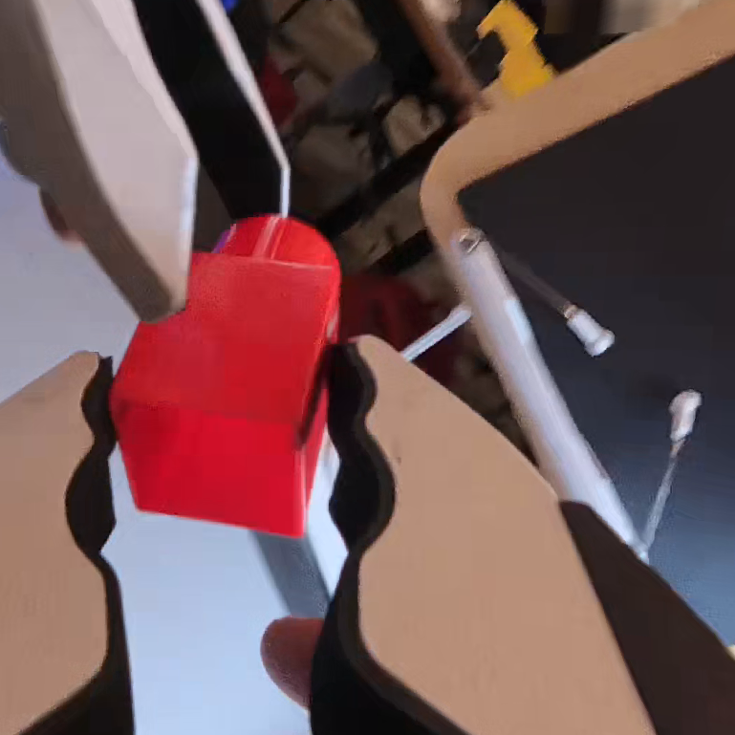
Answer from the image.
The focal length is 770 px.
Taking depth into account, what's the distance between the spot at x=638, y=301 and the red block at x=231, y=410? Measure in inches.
approx. 15.2 inches

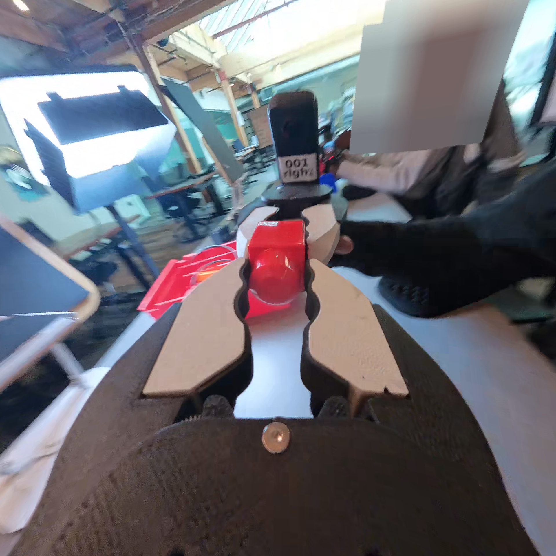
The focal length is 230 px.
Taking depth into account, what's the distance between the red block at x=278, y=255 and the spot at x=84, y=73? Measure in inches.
approx. 19.0 inches

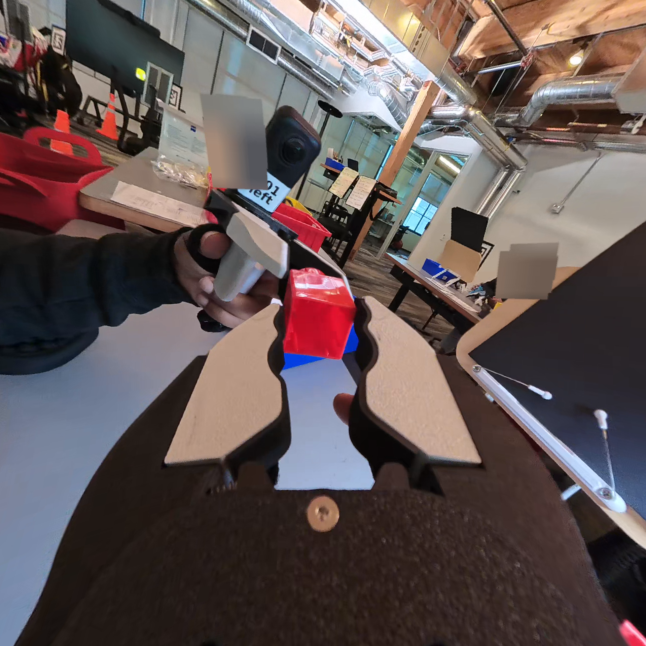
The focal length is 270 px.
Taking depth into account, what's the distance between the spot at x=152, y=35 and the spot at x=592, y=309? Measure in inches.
approx. 250.3 inches

